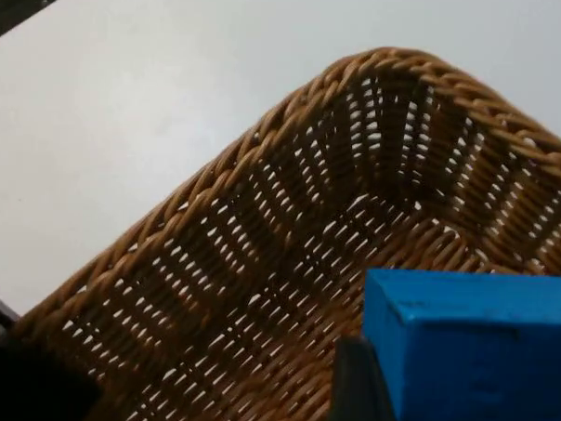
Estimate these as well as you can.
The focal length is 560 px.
less depth (the spot at (90,246) vs the spot at (424,232)) = the spot at (424,232)
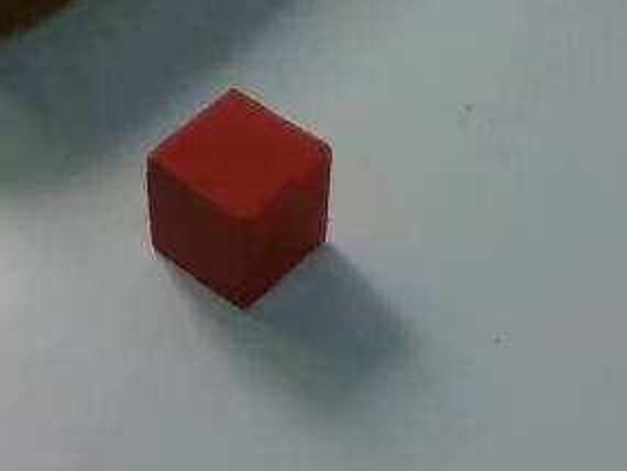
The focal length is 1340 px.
less depth (the spot at (553,155) vs the spot at (260,357)) = the spot at (260,357)
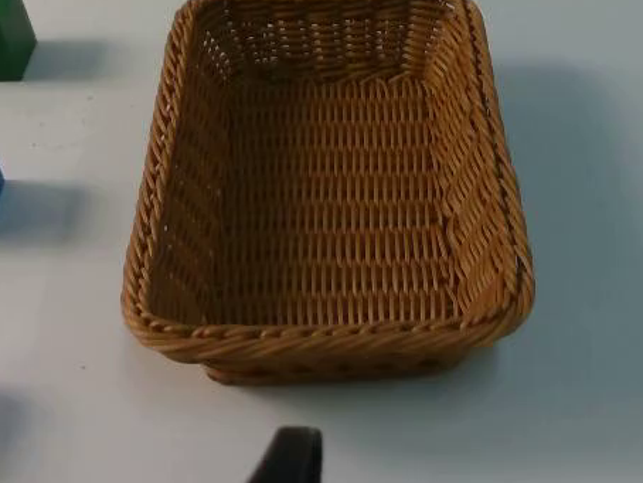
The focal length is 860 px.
less depth (the spot at (148,38) vs the spot at (208,288)) = the spot at (208,288)
